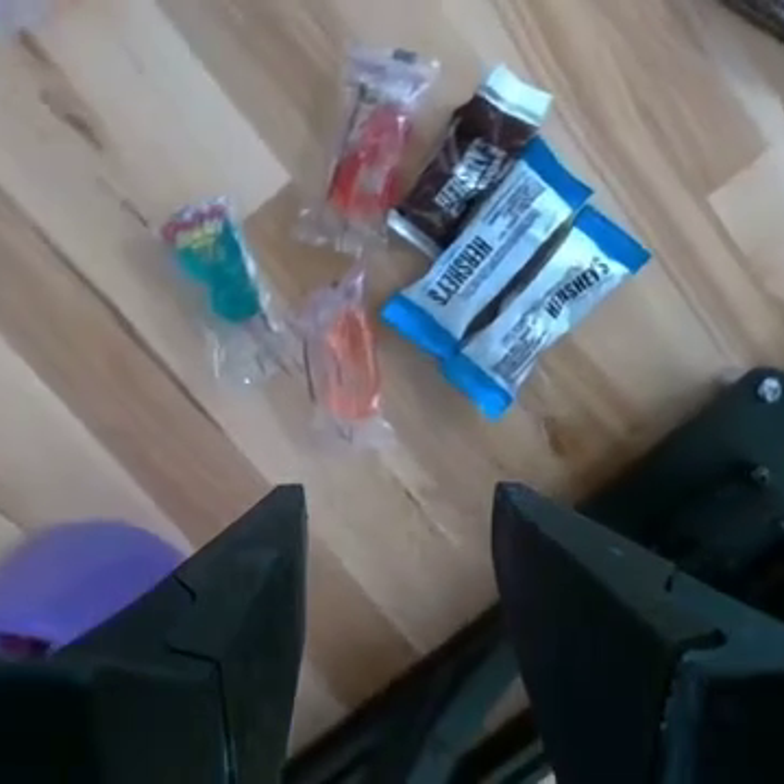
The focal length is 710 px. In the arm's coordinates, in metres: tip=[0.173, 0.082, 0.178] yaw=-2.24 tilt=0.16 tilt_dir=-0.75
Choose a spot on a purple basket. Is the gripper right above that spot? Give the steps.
Purple basket: pixel (90, 565)
Spot straight below the gripper: (363, 350)
Gap right in the picture ≈ -0.100 m
Gap up in the picture ≈ -0.072 m
Picture right, in the arm's axes = (cos(yaw), sin(yaw)) = (cos(-2.24), sin(-2.24)) = (-0.620, -0.784)
Picture up, in the arm's axes = (-sin(yaw), cos(yaw)) = (0.784, -0.620)
Move = gap right * picture right + gap up * picture up = -0.100 * (-0.620, -0.784) + (-0.072) * (0.784, -0.620) = (0.006, 0.123) m
New position = tip + move = (0.173, 0.082) + (0.006, 0.123) = (0.179, 0.205) m
Length of the move = sqrt(0.006^2 + 0.123^2) = 0.123 m
Lined up (within 0.02 m)? 0.123 >= 0.02, so no
